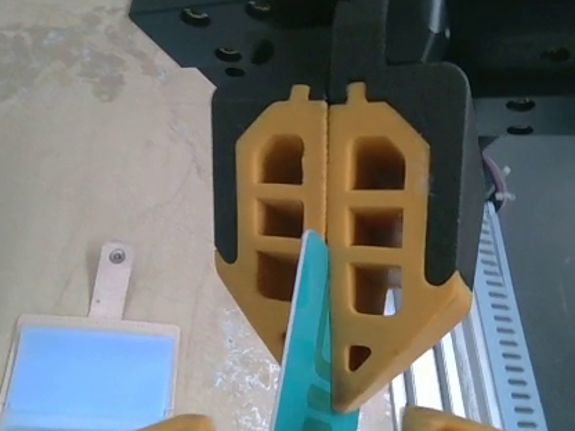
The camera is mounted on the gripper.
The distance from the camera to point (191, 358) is 14.5 inches.
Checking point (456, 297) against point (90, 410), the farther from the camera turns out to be point (90, 410).
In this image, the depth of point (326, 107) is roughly 4.1 inches.
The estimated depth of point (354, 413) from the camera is 4.8 inches.
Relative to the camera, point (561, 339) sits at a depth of 18.1 inches.
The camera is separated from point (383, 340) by 4.1 inches.
